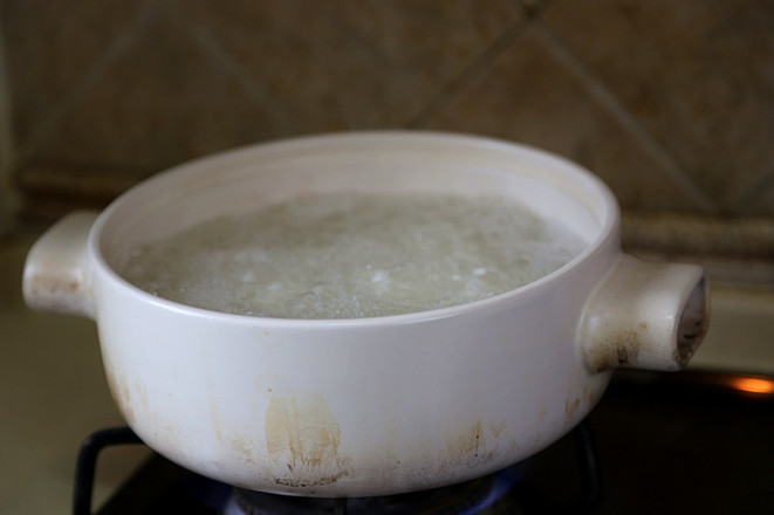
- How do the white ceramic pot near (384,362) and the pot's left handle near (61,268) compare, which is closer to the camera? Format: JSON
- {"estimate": "white ceramic pot"}
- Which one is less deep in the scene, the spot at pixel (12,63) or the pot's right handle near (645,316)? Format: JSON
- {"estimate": "pot's right handle near (645,316)"}
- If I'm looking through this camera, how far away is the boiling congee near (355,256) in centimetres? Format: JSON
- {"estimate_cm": 63.3}
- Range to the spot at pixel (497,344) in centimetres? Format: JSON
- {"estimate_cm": 52.9}
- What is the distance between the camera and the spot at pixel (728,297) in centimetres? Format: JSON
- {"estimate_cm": 79.5}
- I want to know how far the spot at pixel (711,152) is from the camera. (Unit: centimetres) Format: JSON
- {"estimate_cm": 78.9}
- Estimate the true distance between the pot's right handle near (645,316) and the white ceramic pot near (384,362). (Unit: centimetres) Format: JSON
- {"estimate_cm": 11.2}
